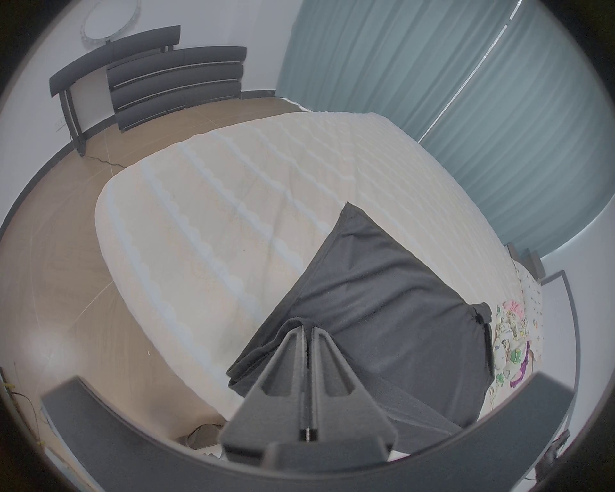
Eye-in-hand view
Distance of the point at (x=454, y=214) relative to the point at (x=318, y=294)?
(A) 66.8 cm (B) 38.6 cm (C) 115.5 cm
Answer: (A) 66.8 cm
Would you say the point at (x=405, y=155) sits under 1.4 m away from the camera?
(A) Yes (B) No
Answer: (A) Yes
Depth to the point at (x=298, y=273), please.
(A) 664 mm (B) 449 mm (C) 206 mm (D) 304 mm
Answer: (C) 206 mm
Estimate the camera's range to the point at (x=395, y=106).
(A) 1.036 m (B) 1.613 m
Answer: (A) 1.036 m
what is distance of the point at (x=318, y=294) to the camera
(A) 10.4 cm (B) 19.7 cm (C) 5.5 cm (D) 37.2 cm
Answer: (B) 19.7 cm
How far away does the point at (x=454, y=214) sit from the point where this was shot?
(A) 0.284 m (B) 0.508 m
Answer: (B) 0.508 m
